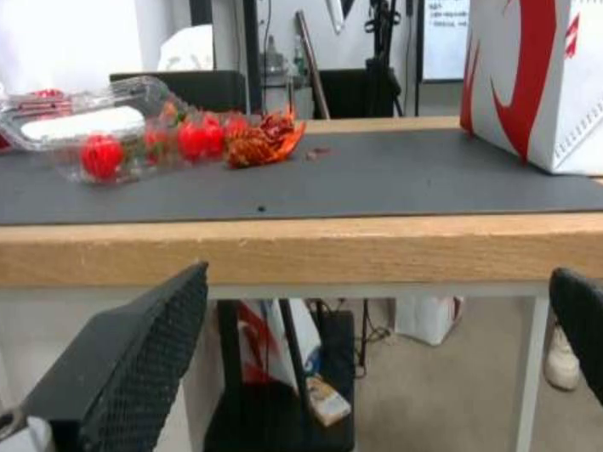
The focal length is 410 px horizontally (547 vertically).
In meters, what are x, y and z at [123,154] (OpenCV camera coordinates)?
(-0.153, -0.046, 0.376)

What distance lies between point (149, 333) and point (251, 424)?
48.09 inches

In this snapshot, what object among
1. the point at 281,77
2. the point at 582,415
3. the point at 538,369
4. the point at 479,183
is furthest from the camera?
the point at 281,77

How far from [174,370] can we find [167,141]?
341 mm

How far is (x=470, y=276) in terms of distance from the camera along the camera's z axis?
21.7cm

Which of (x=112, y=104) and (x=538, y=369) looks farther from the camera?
(x=538, y=369)

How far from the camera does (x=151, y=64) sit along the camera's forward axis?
3.160 feet

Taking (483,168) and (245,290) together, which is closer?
(245,290)

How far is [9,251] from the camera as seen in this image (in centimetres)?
26.2

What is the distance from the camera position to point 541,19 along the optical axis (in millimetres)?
316

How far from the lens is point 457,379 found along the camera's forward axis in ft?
4.794

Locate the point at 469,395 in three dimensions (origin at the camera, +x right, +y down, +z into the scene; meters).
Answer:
(0.596, 0.452, 1.387)

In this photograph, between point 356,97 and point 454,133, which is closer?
point 454,133

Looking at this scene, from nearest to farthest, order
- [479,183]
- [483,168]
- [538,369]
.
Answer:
[479,183] < [483,168] < [538,369]

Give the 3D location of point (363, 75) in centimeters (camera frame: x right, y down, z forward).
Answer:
(40.7, -72.9, 267.1)

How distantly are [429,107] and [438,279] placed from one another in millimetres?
2772

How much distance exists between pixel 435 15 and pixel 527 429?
208.9 cm

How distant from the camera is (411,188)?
299mm

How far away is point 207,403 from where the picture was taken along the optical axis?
1237 mm

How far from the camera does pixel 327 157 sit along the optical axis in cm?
44.2

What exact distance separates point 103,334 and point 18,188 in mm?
356

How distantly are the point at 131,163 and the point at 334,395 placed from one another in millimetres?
1017

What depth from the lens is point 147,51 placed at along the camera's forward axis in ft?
3.107
